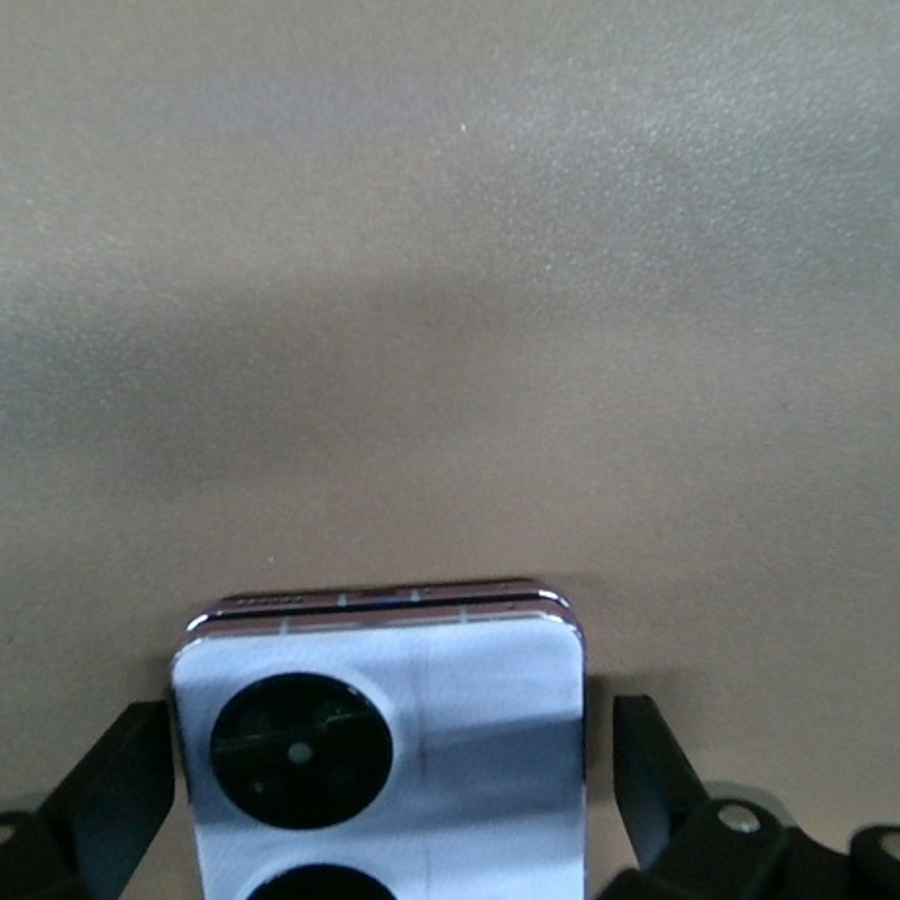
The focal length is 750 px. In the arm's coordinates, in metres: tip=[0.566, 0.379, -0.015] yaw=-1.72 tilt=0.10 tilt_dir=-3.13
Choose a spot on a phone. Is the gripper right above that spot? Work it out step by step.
Phone: pixel (385, 739)
Going straight down, the gripper lands at: (393, 710)
Error right in the picture ≈ 0.000 m
Error up in the picture ≈ 0.014 m (as if seen from straight overhead; perspective puts the point's pixel below the landing spot)
Picture right, in the arm's axes = (cos(yaw), sin(yaw)) = (cos(-1.72), sin(-1.72)) = (-0.149, -0.989)
Picture up, in the arm's axes = (-sin(yaw), cos(yaw)) = (0.989, -0.149)
Move = error right * picture right + error up * picture up = 0.000 * (-0.149, -0.989) + 0.014 * (0.989, -0.149) = (0.014, -0.002) m
Goal = tip + move = (0.566, 0.379) + (0.014, -0.002) = (0.580, 0.377) m
Distance to move = sqrt(0.014^2 + (-0.002)^2) = 0.014 m
Lined up (within 0.02 m)? 0.014 < 0.02, so yes
